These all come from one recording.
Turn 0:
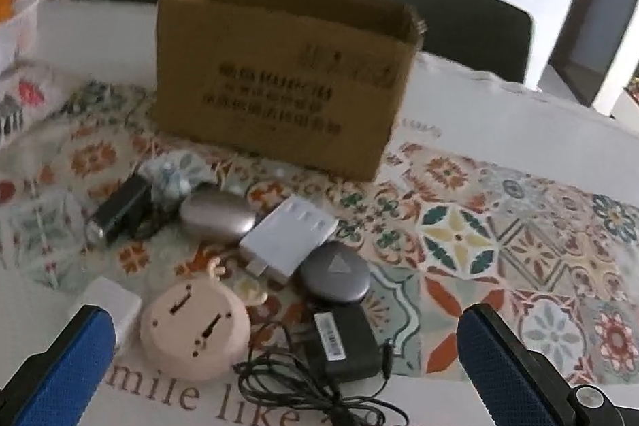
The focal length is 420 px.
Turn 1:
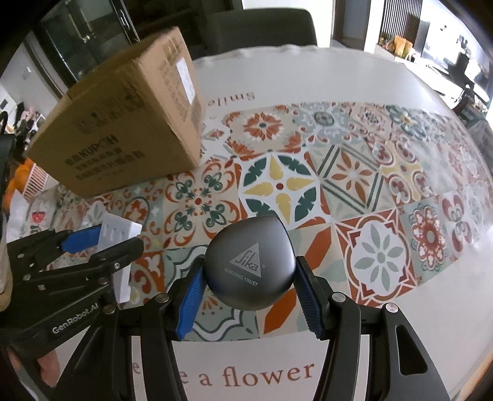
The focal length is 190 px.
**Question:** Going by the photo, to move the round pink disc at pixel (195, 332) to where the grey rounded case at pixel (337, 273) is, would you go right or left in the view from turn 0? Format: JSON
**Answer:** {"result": "right"}

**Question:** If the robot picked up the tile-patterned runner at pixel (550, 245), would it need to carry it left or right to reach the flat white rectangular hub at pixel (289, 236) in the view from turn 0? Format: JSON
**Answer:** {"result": "left"}

